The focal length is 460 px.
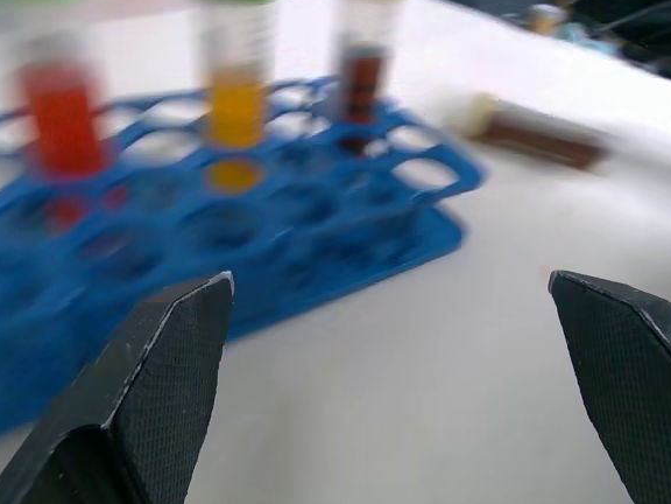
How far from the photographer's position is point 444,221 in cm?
26.3

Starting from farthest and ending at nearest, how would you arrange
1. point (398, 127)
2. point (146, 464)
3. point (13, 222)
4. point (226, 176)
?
point (398, 127) > point (226, 176) > point (13, 222) > point (146, 464)

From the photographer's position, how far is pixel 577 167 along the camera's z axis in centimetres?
35.0

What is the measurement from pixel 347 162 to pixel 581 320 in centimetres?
15.0

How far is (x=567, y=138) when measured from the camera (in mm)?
338

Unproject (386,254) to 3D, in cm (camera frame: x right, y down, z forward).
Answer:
(2.6, 0.1, 23.4)

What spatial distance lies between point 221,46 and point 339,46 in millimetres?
68

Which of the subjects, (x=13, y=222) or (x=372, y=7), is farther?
(x=372, y=7)

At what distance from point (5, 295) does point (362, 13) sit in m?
0.18

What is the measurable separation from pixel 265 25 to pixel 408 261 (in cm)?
12.6

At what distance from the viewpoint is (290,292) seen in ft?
0.67

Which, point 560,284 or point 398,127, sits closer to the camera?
point 560,284

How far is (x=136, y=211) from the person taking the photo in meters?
0.17

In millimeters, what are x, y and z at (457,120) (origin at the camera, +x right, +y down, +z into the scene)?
(102, -110, 379)

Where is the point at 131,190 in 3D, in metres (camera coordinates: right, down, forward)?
(-0.081, -0.024, 0.184)

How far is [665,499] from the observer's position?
2.51 inches

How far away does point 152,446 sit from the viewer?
6.4cm

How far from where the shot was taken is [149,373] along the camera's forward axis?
0.06 meters

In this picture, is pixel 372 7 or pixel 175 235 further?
pixel 372 7

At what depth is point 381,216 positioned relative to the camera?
19.3 centimetres

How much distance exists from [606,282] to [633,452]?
30 millimetres

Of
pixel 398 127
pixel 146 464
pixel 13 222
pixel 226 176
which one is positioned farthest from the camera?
pixel 398 127

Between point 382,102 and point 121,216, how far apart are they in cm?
16.8
